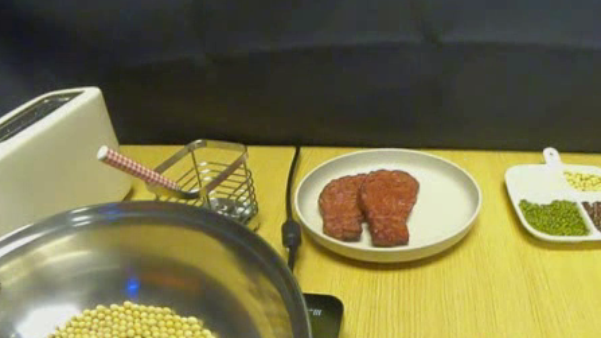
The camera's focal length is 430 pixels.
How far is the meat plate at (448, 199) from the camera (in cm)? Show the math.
Physical size ≈ 20.9 cm
Opposite edges: (293, 205), (480, 205)
Size in the image = 480 − 293 = 187 px
Distance from the camera = focal length × physical size / size in the image = 430 × 20.9 / 187 = 48.1 cm
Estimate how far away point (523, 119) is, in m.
0.58
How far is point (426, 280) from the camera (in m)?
0.39
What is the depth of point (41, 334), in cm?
24.4
